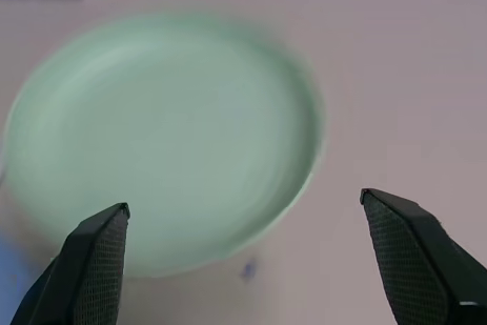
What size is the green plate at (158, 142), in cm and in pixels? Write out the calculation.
Real size ≈ 18.7 cm
Endpoints: (44, 232), (278, 49)
Size in the image = sqrt((278 - 44)^2 + (232 - 49)^2) = 297 px
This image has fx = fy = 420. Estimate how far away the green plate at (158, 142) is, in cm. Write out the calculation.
Depth = focal length * real size / size in the image = 420 * 18.7 / 297 = 26.4 cm
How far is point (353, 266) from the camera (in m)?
0.233
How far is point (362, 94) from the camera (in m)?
0.281
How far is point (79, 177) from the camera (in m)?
0.248
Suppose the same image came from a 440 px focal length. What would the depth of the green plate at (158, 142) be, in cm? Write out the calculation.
Depth = focal length * real size / size in the image = 440 * 18.7 / 297 = 27.7 cm
